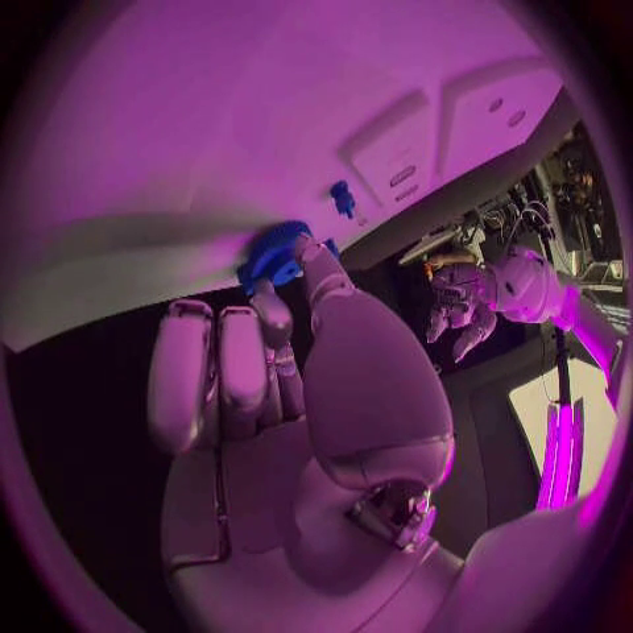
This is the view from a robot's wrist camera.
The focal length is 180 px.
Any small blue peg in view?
yep

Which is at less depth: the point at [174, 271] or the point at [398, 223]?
The point at [174, 271] is nearer.

